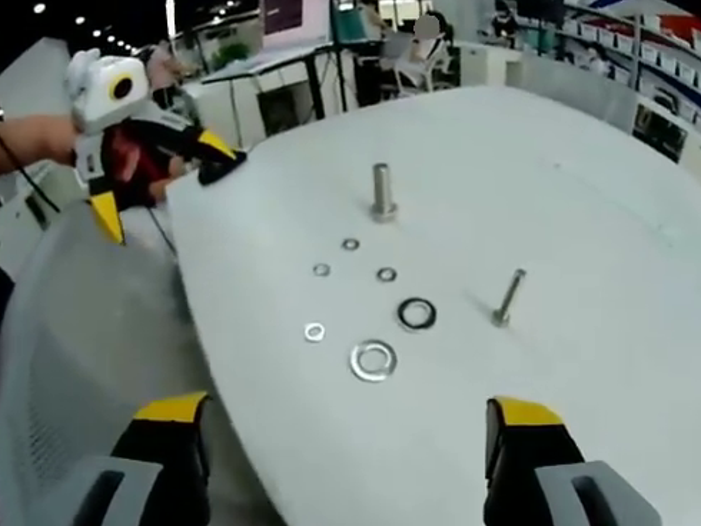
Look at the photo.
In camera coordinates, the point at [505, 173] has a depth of 41.7 centimeters.
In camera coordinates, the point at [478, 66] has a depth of 249.9 centimeters.
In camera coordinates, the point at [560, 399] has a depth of 17.8 centimeters.
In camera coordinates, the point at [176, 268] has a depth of 35.8 centimeters.
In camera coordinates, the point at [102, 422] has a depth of 13.0 centimeters.
